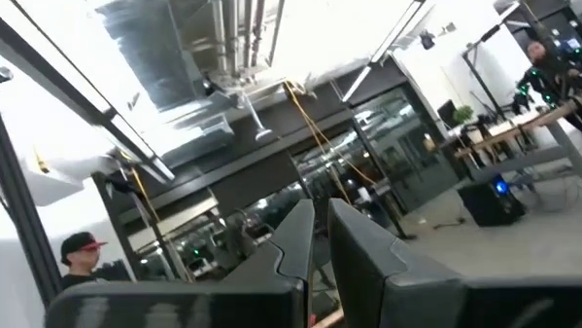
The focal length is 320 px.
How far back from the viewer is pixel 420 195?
4.482 meters

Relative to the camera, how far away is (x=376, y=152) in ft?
15.124

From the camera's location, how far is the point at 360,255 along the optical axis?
0.239 ft

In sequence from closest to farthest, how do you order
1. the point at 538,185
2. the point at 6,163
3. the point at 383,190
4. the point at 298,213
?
the point at 298,213, the point at 6,163, the point at 538,185, the point at 383,190

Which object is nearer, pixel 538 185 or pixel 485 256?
pixel 485 256

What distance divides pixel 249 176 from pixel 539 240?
3.339 m

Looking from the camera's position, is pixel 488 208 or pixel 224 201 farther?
pixel 224 201

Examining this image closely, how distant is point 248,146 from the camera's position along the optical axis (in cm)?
461.3

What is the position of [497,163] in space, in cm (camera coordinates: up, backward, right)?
(1.1, -336.4, 226.2)

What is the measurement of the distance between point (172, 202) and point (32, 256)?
3.827m

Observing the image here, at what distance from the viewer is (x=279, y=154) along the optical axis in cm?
458.5

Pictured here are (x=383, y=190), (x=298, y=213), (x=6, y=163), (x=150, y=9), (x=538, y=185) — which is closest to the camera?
(x=298, y=213)

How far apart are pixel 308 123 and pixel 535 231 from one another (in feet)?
9.863

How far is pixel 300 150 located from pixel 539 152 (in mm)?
2806

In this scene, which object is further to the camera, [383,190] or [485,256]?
[383,190]

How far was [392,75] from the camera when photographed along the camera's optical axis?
16.057 ft

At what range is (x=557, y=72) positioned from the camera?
2.835 meters

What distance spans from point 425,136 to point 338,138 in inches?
51.10

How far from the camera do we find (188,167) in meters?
4.515

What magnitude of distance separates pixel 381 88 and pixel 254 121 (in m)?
2.026

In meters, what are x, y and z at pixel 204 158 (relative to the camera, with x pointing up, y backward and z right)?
(0.084, -4.563, -1.245)

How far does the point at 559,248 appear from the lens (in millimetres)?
2375

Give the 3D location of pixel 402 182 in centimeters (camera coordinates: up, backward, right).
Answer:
(-26.7, -451.4, 161.8)
